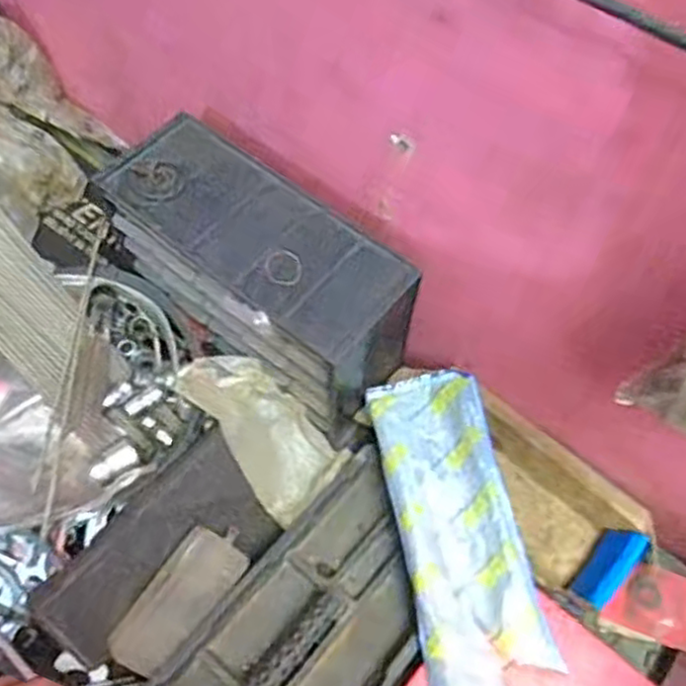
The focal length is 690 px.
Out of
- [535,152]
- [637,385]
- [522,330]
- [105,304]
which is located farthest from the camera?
[105,304]

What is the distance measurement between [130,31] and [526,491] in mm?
630

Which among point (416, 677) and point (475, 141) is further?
point (416, 677)

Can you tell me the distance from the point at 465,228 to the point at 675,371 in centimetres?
23.2

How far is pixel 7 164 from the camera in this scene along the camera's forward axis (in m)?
0.795

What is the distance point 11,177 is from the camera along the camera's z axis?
802 millimetres

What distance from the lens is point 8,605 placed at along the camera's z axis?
64.1 centimetres

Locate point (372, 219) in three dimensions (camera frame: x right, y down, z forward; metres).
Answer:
(0.028, -0.117, 0.652)

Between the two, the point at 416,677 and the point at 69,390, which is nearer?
the point at 416,677

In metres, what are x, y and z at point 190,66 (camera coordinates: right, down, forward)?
(-0.153, -0.278, 0.690)

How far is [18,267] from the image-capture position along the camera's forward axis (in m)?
0.712

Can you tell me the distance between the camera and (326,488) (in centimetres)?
68.1

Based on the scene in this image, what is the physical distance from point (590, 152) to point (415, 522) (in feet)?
1.186

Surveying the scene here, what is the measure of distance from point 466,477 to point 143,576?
30.6 cm

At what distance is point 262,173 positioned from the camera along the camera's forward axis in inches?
25.01

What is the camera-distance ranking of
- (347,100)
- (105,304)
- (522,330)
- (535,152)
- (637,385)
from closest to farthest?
(637,385) < (535,152) < (347,100) < (522,330) < (105,304)

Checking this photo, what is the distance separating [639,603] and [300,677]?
32.7 centimetres

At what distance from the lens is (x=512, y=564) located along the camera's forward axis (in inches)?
24.24

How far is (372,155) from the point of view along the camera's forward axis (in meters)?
0.590

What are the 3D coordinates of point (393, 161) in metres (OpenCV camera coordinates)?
(0.043, -0.152, 0.576)

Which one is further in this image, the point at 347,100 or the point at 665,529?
the point at 665,529

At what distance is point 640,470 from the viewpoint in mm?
632

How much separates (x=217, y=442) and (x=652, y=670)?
1.515 ft
